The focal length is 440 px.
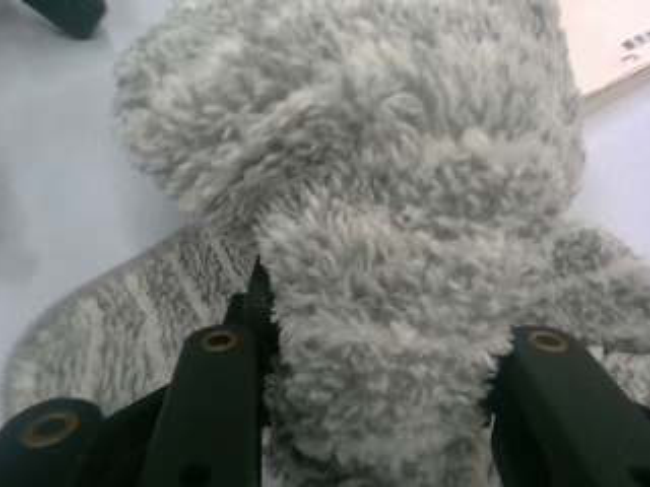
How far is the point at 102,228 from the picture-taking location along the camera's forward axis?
13.9 centimetres

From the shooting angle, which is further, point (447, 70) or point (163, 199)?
point (163, 199)

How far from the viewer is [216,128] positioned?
0.256 feet

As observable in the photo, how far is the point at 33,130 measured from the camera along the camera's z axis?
0.155 m

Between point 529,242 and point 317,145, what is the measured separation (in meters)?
0.040

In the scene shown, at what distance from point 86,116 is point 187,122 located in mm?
104

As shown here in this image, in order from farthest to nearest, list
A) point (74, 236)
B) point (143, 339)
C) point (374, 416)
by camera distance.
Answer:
point (74, 236) → point (143, 339) → point (374, 416)

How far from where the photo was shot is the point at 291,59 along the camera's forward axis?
0.074 meters

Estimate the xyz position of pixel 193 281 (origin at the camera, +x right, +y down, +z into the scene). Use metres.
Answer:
(-0.033, 0.010, 0.112)

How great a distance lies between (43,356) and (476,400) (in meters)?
0.093

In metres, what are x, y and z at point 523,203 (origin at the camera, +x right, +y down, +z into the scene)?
(0.033, -0.007, 0.075)

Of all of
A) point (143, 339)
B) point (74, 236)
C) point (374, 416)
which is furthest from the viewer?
point (74, 236)

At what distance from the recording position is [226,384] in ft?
0.206

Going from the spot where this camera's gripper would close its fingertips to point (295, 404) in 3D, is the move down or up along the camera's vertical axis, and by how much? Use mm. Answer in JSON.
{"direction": "down", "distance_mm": 21}

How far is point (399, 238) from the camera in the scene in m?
0.073

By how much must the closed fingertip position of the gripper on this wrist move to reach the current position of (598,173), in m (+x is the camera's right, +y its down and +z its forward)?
(0.086, -0.030, 0.038)

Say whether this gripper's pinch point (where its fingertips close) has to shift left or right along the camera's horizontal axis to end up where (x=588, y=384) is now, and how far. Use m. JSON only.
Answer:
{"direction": "right", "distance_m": 0.031}

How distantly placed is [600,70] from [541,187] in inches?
5.12

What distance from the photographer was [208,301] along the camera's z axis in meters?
0.108

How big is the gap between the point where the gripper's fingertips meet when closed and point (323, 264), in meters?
0.038

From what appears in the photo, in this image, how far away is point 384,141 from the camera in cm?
7.4

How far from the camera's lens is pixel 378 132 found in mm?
74

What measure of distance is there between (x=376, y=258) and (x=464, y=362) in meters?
0.022

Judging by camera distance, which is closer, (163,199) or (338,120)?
(338,120)

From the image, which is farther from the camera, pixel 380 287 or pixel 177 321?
pixel 177 321

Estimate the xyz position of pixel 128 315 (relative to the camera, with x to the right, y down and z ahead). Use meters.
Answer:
(-0.048, 0.017, 0.106)

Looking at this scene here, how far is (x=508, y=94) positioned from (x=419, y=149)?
0.018 metres
